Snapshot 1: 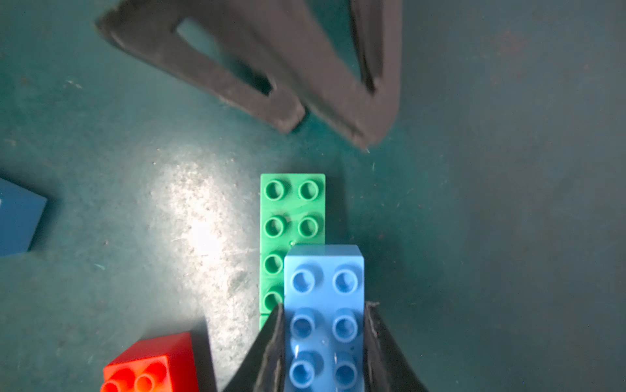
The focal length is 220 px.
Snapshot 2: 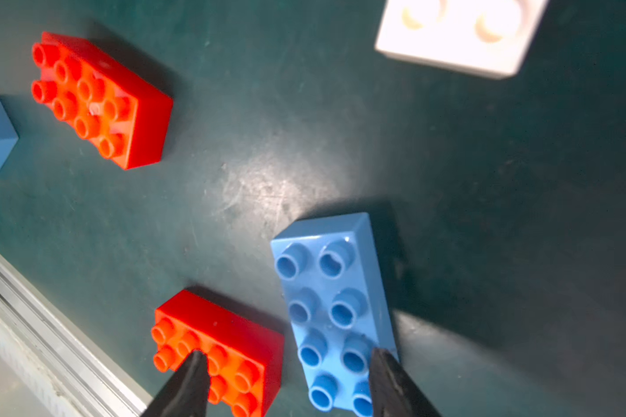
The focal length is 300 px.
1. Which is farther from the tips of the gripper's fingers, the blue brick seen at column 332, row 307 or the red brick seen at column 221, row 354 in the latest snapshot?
The red brick.
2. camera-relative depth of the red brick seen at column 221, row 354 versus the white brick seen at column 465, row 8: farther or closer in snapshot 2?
Farther.
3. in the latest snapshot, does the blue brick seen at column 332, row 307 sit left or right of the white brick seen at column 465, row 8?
Left.
